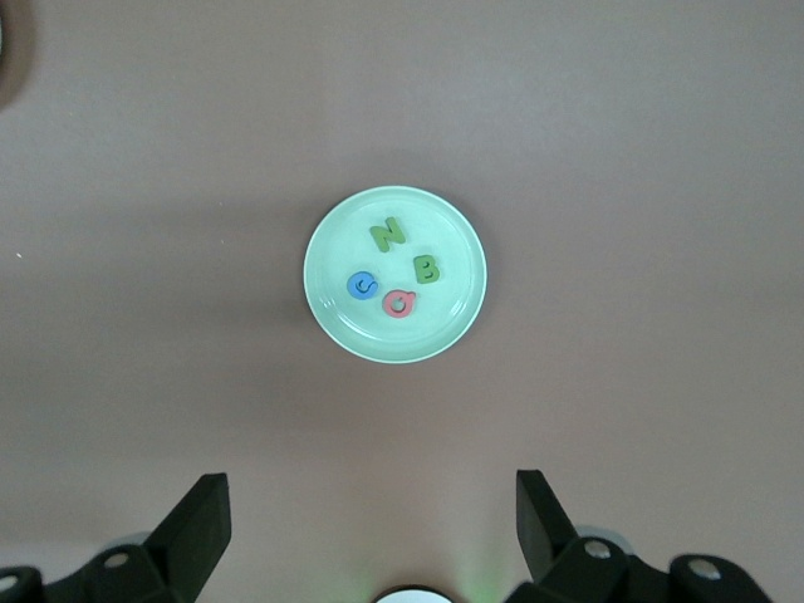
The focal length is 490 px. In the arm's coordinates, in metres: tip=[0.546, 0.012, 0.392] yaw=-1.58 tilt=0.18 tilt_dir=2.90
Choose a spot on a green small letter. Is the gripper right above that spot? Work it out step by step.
Green small letter: at (392, 233)
Where the gripper would land: (405, 254)
Offset right in the image ≈ -0.014 m
Offset up in the image ≈ 0.025 m
Image right, in the arm's axes = (cos(yaw), sin(yaw)) = (cos(-1.58), sin(-1.58)) = (-0.009, -1.000)
Image up, in the arm's axes = (-sin(yaw), cos(yaw)) = (1.000, -0.009)
Move = offset right · image right + offset up · image up = -0.014 · (-0.009, -1.000) + 0.025 · (1.000, -0.009) = (0.025, 0.014) m
Target = tip + move = (0.546, 0.012) + (0.025, 0.014) = (0.571, 0.026) m
Length of the move = √(0.025² + 0.014²) = 0.029 m
Lined up (within 0.02 m)? 0.029 ≥ 0.02, so no
